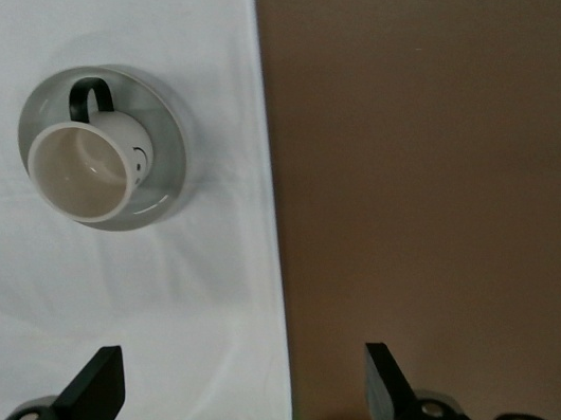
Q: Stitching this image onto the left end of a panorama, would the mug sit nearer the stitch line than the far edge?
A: no
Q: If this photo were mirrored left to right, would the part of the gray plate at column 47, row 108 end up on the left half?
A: no
